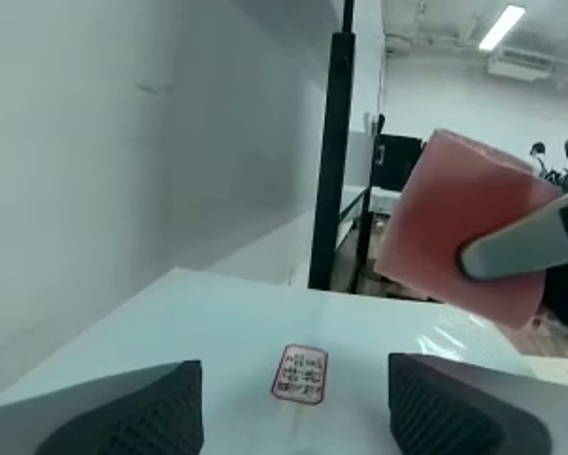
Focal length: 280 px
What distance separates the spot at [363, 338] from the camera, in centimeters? Looks like 20.6 centimeters.
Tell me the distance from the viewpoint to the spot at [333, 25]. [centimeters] I'd say 132.6 centimeters.
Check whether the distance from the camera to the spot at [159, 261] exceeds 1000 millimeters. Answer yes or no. no
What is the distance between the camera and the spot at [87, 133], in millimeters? Roughly 336 millimeters from the viewpoint.
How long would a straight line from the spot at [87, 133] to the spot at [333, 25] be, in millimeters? 1476 millimeters or so.
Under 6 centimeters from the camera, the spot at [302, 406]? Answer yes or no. no
